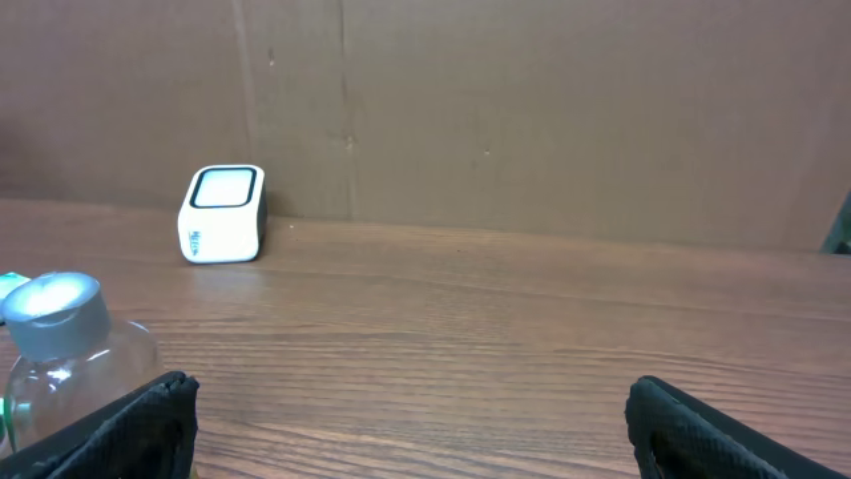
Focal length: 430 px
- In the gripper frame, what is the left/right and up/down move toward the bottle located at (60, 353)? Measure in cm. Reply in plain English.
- It's 14.4 centimetres left and 4.1 centimetres down.
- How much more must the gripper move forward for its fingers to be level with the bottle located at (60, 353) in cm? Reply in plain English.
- The bottle located at (60, 353): 6.3 centimetres.
